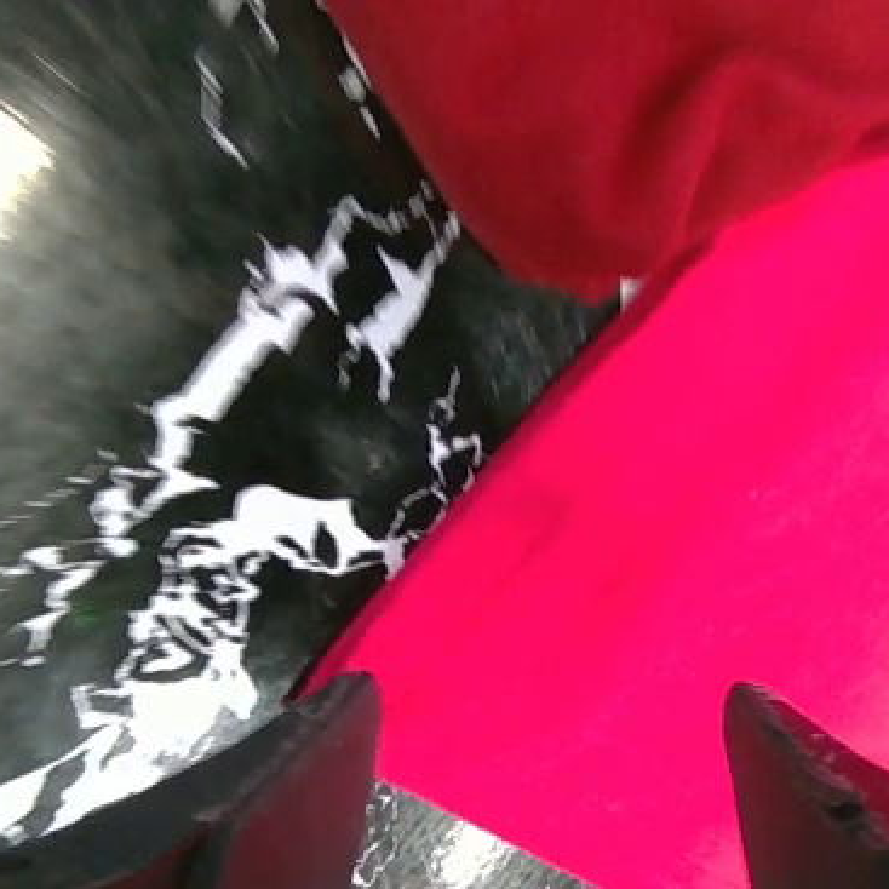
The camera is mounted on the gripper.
### teleop check: sideways distance from claw to the crimson cloth at (x=594, y=136)?
right by 0.6 cm

### What is the projected distance from the fingertips to the crimson cloth at (x=594, y=136) along the approach direction?
4.0 cm

